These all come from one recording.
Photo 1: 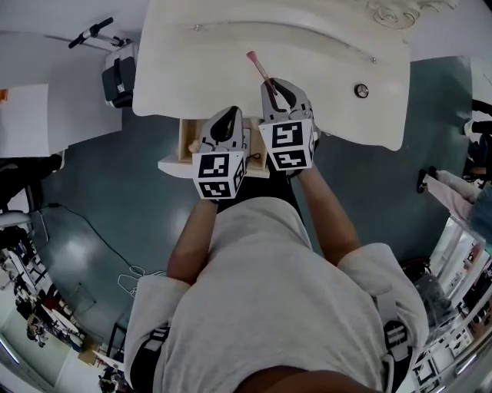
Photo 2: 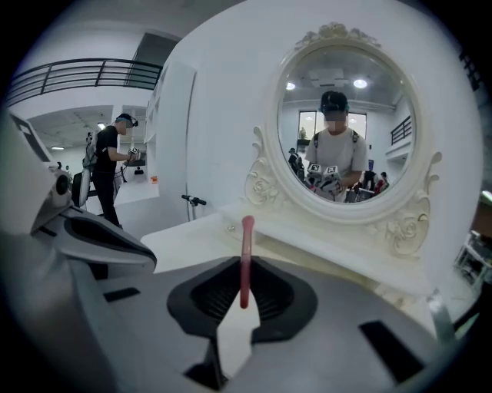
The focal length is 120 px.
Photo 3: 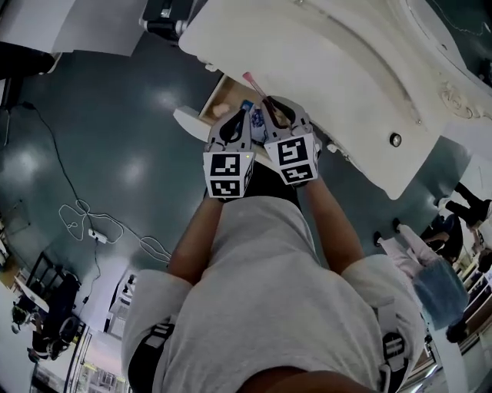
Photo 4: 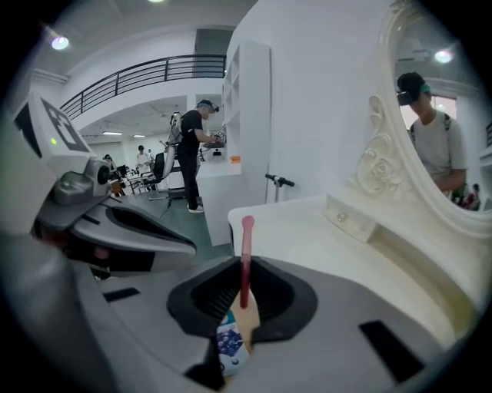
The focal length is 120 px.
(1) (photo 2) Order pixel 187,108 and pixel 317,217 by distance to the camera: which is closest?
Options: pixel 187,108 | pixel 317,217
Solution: pixel 317,217
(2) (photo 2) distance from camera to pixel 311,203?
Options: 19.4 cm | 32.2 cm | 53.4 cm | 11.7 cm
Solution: 32.2 cm
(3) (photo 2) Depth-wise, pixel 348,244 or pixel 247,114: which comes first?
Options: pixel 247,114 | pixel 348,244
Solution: pixel 348,244
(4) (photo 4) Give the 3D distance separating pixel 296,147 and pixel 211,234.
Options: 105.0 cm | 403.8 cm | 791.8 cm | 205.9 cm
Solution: 105.0 cm
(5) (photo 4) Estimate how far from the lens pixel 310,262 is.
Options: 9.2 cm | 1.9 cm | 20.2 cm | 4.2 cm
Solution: 20.2 cm
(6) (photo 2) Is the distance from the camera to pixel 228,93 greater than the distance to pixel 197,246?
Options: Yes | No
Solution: Yes
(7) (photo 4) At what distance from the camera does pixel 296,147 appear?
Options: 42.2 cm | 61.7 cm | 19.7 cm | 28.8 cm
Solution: 61.7 cm
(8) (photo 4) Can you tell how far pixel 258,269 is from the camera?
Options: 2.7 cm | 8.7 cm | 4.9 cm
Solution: 8.7 cm
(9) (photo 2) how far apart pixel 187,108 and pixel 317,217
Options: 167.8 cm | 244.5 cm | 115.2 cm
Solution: 115.2 cm
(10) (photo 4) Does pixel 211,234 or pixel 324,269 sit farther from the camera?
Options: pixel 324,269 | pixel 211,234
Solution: pixel 211,234
